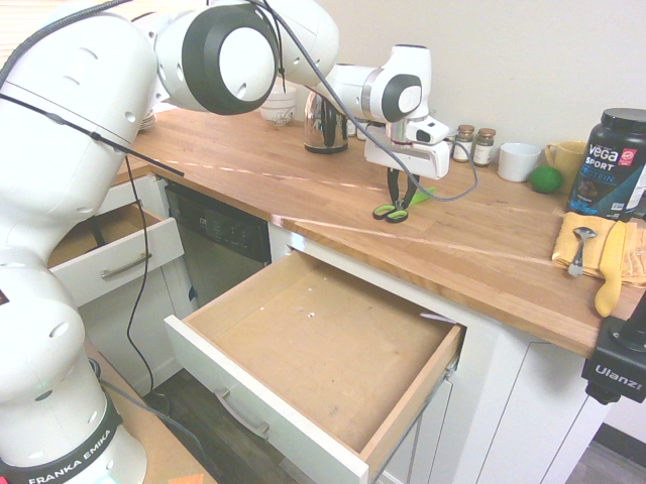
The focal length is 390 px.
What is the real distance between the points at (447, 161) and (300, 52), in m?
0.427
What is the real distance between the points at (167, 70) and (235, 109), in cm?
8.0
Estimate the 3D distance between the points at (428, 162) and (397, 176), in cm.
10.7
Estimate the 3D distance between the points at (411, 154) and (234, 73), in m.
0.537
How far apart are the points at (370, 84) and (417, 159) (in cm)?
20.5
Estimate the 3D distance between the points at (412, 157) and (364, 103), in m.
0.182
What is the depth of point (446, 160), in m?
0.807
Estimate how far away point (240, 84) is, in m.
0.388
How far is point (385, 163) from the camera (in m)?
0.897
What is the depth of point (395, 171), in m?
0.899
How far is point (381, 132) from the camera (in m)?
0.871
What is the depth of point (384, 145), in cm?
88.0
